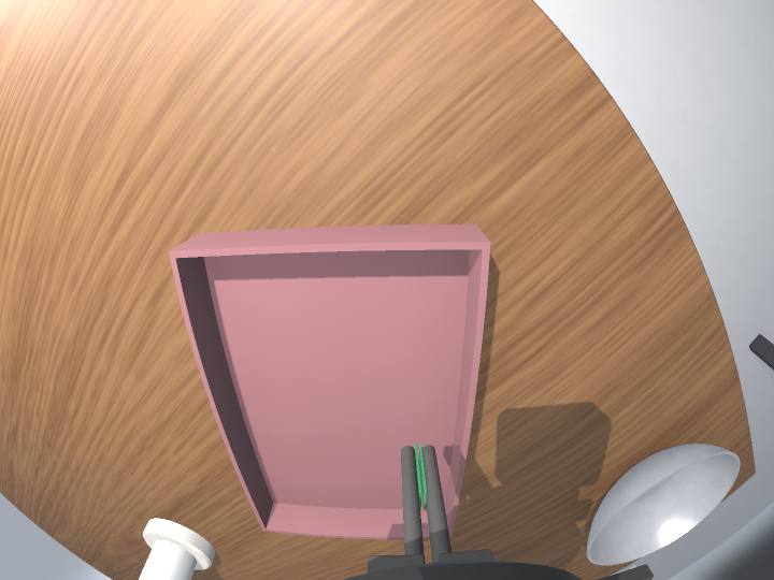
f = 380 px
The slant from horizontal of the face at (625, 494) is 63 deg.
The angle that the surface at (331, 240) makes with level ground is 88 deg.
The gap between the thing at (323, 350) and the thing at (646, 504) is 12.1 cm.
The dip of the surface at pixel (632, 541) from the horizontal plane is 59 deg.
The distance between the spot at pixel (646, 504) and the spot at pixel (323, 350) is 37.4 cm.
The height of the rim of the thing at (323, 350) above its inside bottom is 2.9 cm.
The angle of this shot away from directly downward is 23 deg.
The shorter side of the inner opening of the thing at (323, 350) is 14.8 cm.
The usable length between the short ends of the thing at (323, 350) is 23.2 cm.
